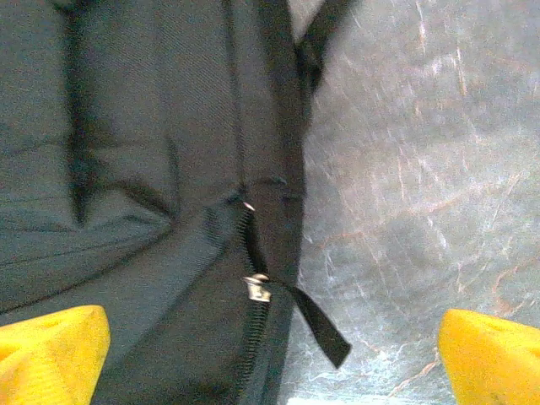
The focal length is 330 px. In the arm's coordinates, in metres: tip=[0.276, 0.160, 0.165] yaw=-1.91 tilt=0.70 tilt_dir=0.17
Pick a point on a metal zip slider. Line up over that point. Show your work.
Metal zip slider: pixel (257, 287)
Where the gripper would land: (310, 303)
Gap right in the image: about -0.027 m
Gap up in the image: about 0.003 m
Image right, in the arm's axes = (cos(yaw), sin(yaw)) = (cos(-1.91), sin(-1.91)) = (-0.333, -0.943)
Image up, in the arm's axes = (-sin(yaw), cos(yaw)) = (0.943, -0.333)
Move = gap right * image right + gap up * image up = -0.027 * (-0.333, -0.943) + 0.003 * (0.943, -0.333) = (0.012, 0.024) m
Target = tip + move = (0.276, 0.160) + (0.012, 0.024) = (0.288, 0.184) m
Length of the move = sqrt(0.012^2 + 0.024^2) = 0.027 m
Lined up already (within 0.02 m)? 0.027 >= 0.02, so no
